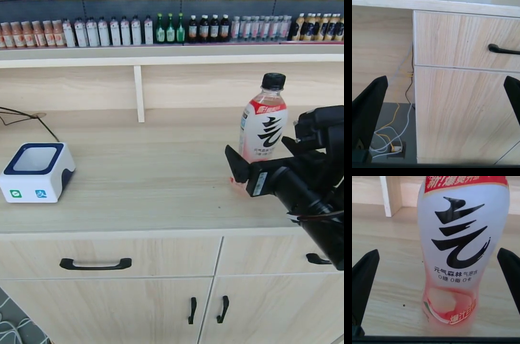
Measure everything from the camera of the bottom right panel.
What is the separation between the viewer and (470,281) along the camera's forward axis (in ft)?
0.412

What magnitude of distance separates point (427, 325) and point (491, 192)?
0.168 m

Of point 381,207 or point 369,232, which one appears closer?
point 369,232

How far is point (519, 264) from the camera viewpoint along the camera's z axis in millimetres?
103

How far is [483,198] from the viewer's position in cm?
8.6

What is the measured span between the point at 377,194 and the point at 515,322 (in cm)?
55.0

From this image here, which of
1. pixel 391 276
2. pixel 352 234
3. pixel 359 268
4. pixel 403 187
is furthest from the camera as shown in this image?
pixel 403 187

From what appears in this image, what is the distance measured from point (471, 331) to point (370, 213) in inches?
18.15

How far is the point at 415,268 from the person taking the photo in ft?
0.904

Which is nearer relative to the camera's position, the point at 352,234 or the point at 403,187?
the point at 352,234

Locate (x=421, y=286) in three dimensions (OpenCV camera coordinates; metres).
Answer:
(-0.023, 0.043, 0.244)

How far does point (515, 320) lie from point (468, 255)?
0.153 m

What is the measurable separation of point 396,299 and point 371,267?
0.137m

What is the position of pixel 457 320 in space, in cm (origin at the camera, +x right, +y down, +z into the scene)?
(2.1, 6.0, 15.3)

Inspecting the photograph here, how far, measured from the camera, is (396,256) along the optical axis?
302mm

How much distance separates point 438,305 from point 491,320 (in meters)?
0.098

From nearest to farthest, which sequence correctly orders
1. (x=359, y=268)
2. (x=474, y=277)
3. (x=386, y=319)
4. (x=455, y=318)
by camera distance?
(x=359, y=268), (x=474, y=277), (x=455, y=318), (x=386, y=319)

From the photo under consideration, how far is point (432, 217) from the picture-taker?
9.5 cm

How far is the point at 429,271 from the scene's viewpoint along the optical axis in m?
0.129

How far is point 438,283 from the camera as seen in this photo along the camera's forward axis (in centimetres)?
13.0

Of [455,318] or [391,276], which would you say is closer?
[455,318]

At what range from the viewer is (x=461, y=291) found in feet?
0.437

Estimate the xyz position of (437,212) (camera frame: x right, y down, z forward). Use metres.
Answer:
(0.001, -0.029, 0.092)
